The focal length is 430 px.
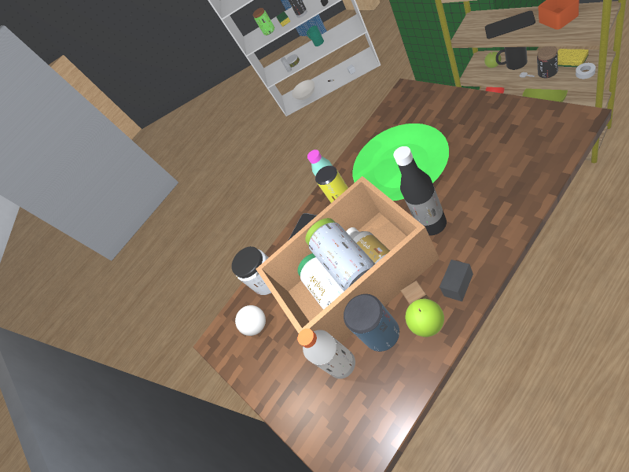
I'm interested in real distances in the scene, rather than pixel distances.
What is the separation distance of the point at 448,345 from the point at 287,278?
370mm

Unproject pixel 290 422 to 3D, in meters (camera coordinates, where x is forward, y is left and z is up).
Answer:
(0.826, 0.046, -0.358)

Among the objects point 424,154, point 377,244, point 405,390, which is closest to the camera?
point 405,390

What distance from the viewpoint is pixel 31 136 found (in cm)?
234.7

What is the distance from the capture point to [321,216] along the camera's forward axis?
0.903m

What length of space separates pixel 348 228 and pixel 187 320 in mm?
1630

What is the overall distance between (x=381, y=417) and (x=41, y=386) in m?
0.550

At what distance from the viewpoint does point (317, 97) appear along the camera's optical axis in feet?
9.332

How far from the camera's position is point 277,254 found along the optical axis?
2.955ft

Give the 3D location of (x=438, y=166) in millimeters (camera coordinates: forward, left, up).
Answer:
(968, -280, 157)

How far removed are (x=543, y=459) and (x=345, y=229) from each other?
40.80 inches

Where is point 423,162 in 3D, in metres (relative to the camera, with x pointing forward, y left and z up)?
(1.008, -0.256, 0.173)

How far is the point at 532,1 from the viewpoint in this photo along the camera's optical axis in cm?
201.2

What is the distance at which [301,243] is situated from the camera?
0.918 metres

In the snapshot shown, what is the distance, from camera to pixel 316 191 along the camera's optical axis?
112.0 cm

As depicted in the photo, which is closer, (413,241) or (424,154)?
(413,241)

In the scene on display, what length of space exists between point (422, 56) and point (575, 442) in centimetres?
189.1

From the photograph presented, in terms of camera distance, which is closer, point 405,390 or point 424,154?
point 405,390

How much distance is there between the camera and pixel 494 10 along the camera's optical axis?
1.638m

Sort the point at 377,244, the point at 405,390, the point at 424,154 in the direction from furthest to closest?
the point at 424,154 > the point at 377,244 > the point at 405,390

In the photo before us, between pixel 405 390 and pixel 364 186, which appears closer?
pixel 405 390

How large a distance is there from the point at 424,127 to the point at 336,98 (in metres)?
1.831

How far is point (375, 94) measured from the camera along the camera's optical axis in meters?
2.611
